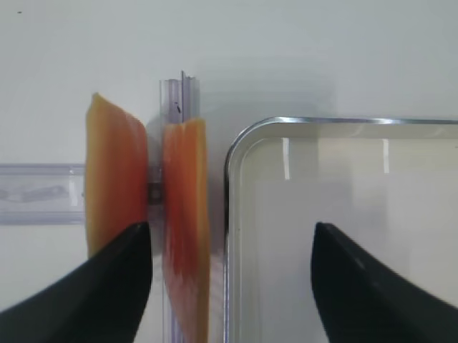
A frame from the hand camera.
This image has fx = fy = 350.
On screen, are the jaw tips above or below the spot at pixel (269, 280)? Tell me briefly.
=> In the shot, the jaw tips are above the spot at pixel (269, 280).
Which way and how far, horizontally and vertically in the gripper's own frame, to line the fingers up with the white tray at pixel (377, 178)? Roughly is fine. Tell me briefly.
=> It's 0.09 m to the right and 0.02 m down.
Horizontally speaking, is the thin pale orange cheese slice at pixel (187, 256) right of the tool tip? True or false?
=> False
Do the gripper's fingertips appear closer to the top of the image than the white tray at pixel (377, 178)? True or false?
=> False.
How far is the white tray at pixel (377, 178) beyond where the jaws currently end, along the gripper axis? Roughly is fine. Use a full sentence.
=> Along the tool axis, the white tray at pixel (377, 178) sits beyond the tool tip by 0.09 m.
